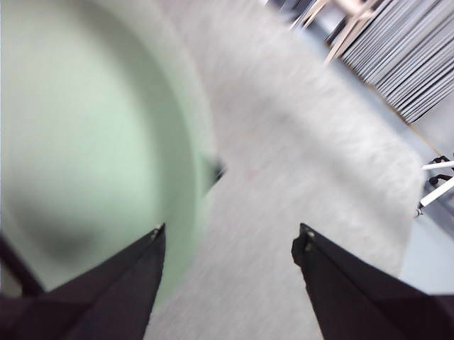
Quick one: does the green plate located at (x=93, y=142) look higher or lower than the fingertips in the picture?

higher

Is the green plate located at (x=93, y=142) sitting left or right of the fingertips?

left

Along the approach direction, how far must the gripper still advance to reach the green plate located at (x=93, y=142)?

9.8 cm

